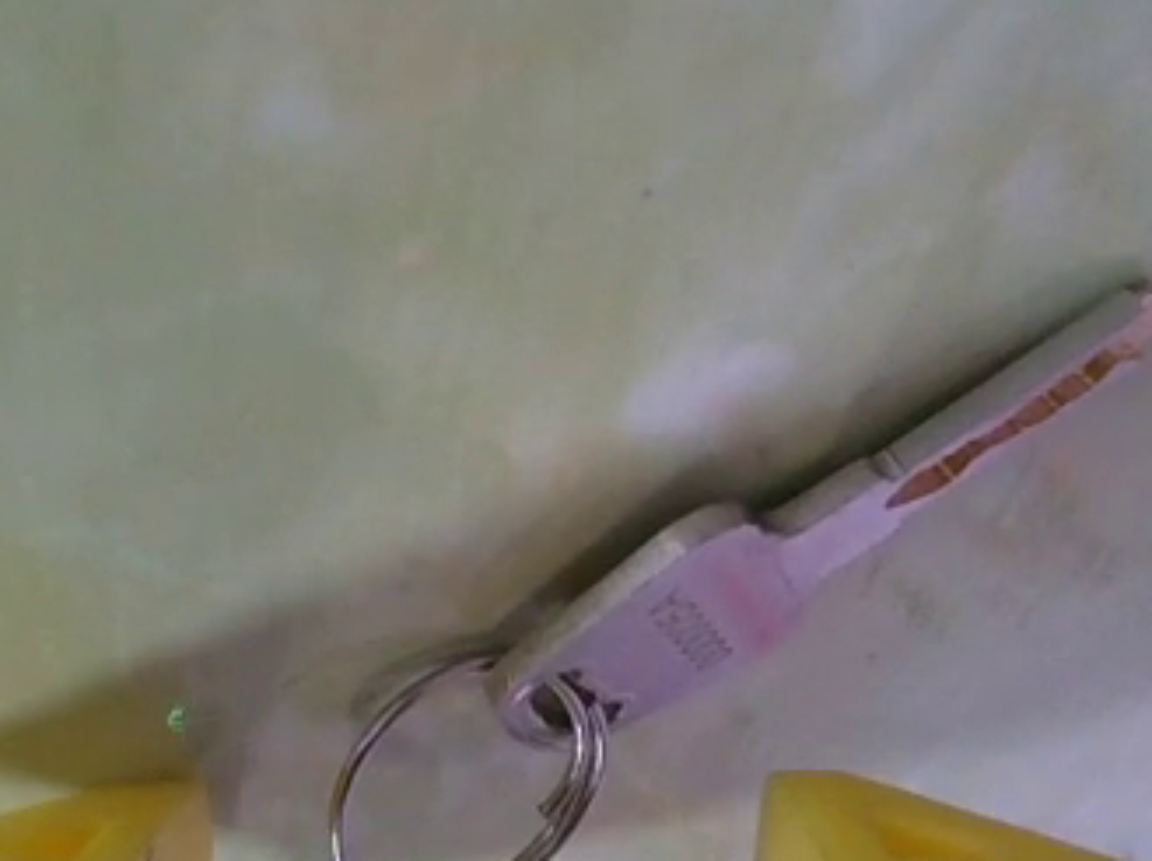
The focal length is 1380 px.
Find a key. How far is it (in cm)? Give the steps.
Position in the image: (723, 582)
Opposite edges: (498, 711), (1142, 350)
Size in the image = sqrt((1142 - 498)**2 + (711 - 350)**2) = 738 px
Actual size ~ 5.1 cm
Depth = focal length * actual size / size in the image = 1380 * 5.1 / 738 = 9.5 cm
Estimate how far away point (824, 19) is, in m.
0.06
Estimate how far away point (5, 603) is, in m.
0.07
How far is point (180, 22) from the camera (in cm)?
5.2
